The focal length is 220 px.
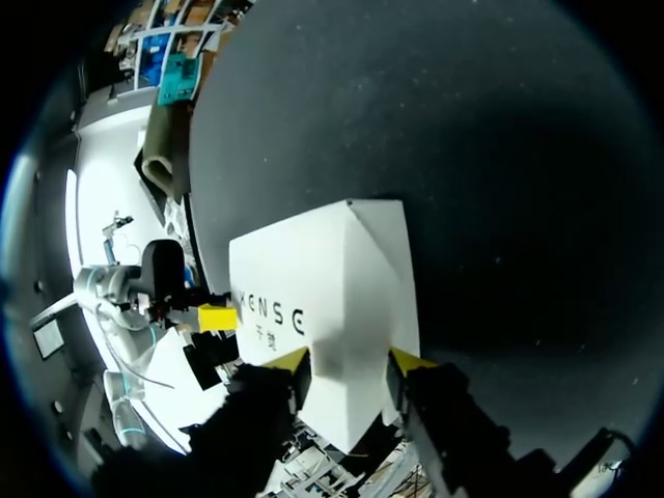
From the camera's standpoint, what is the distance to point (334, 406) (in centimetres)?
10.9

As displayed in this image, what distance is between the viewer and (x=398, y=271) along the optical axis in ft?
0.374

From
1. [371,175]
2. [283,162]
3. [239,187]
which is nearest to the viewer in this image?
[371,175]

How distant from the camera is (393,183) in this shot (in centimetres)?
11.6

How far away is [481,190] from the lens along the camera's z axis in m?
0.084

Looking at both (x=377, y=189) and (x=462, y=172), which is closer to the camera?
(x=462, y=172)

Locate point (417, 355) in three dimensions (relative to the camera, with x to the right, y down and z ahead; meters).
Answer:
(0.047, 0.060, 0.130)

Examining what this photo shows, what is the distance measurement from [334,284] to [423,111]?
10.2cm

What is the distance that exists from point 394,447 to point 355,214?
143.2cm

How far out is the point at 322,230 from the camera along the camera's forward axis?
0.105m

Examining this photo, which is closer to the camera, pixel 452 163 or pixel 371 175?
pixel 452 163

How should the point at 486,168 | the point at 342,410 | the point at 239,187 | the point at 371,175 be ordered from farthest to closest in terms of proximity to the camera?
the point at 239,187
the point at 371,175
the point at 342,410
the point at 486,168

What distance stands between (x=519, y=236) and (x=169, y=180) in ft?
7.438

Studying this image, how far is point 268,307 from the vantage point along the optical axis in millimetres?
154

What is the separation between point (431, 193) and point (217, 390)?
349.2 cm

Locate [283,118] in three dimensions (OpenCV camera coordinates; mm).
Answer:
(-58, -137, 165)

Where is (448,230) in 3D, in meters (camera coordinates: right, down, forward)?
(0.052, -0.017, 0.102)

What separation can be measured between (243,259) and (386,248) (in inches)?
5.69

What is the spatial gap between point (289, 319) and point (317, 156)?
119 mm

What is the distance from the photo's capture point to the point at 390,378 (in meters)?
0.099

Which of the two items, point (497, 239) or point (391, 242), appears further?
point (391, 242)

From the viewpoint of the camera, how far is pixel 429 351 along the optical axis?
13.0 cm

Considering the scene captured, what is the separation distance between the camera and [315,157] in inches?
5.95
